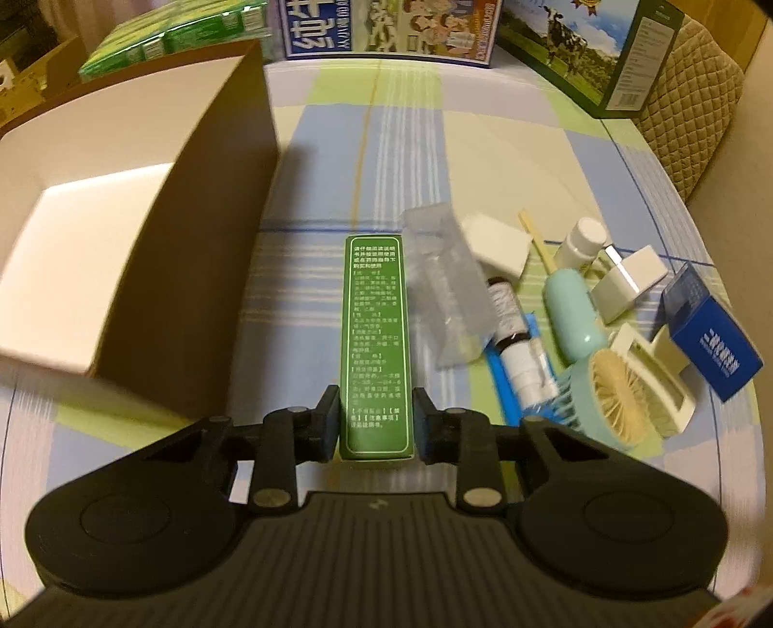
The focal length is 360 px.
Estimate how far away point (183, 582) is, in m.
0.04
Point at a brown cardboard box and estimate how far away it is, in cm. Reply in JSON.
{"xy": [133, 199], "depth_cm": 27.5}
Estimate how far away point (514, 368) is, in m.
0.19
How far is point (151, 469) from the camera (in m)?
0.06
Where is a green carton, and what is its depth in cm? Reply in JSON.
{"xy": [377, 430], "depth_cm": 13.3}
